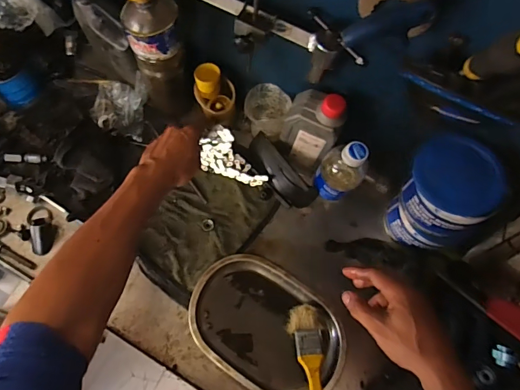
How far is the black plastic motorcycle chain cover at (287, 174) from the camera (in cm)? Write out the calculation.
Edges: (251, 142), (310, 204)
Physical size ≈ 14.1 cm
Apparent size = √((310 - 251)² + (204 - 142)²) = 86 px
Focal length ≈ 400 px
Distance = focal length × physical size / apparent size = 400 × 14.1 / 86 = 65.6 cm
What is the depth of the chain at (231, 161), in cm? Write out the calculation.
Edges: (213, 127), (262, 186)
Physical size ≈ 12.5 cm
Apparent size = √((262 - 213)² + (186 - 127)²) = 77 px
Distance = focal length × physical size / apparent size = 400 × 12.5 / 77 = 64.9 cm
